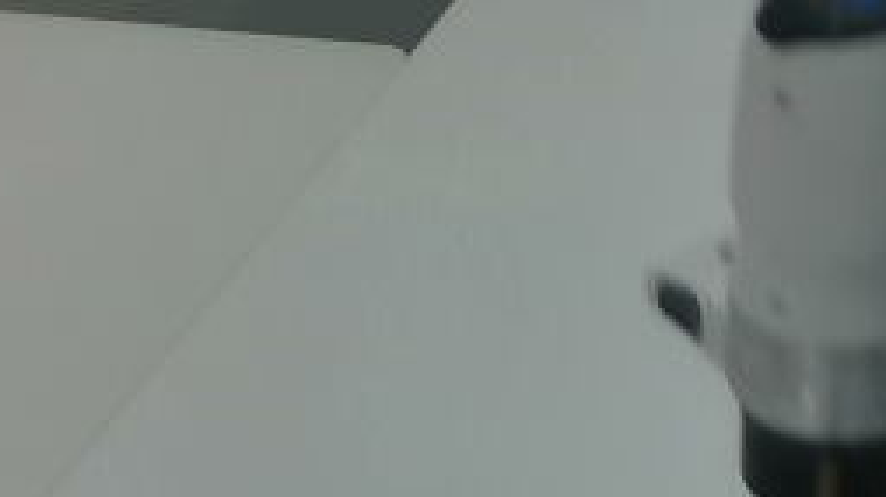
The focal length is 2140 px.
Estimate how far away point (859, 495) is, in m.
0.84
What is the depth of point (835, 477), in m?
0.83
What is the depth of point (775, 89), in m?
0.73
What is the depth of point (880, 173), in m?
0.73
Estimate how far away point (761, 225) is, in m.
0.76
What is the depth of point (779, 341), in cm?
79.1
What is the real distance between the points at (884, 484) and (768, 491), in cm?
4.6
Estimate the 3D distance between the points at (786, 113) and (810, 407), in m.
0.13
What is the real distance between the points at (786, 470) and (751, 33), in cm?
18.6
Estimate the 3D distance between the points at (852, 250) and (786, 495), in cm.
13.2
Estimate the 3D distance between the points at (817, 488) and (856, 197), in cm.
14.5
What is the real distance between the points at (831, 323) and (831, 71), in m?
0.10
